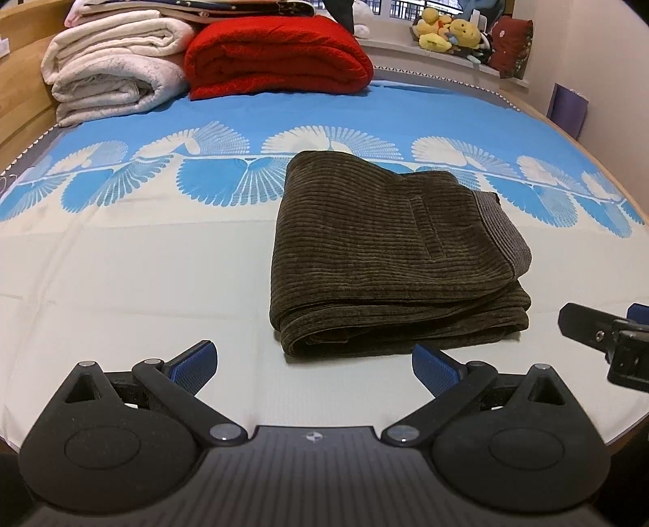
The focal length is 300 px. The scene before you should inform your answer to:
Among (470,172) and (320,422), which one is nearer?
(320,422)

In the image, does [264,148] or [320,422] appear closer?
[320,422]

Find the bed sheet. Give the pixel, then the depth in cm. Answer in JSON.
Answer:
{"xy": [121, 263], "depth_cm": 31.3}

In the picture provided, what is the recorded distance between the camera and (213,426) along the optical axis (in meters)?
0.061

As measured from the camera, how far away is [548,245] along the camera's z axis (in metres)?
0.362

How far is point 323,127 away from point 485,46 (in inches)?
50.15

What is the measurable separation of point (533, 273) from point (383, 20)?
4.736 ft

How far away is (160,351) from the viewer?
0.241 metres

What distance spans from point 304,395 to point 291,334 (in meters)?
0.050

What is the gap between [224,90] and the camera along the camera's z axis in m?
0.765

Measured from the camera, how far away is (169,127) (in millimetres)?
622

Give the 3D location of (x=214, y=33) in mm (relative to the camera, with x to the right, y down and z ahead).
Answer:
(-288, -675, 618)

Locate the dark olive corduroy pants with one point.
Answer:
(389, 259)

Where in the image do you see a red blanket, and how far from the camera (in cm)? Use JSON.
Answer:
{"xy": [276, 57], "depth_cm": 69.1}

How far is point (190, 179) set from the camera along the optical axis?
1.454ft

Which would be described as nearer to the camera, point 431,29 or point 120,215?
point 120,215

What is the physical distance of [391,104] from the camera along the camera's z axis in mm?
757

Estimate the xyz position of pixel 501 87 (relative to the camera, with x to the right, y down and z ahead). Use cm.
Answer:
(93.5, -93.6, 110.6)

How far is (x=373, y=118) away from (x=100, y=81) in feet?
2.959

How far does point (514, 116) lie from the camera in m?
0.858
